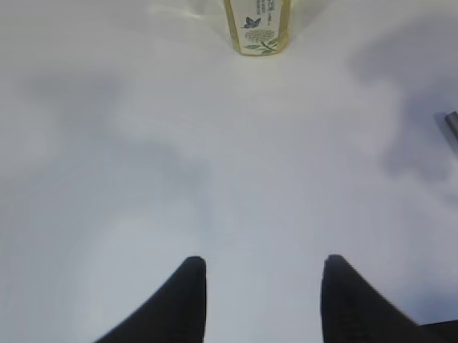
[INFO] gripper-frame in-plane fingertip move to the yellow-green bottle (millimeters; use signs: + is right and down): [-3, -77]
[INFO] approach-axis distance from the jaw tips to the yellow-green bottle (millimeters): 283
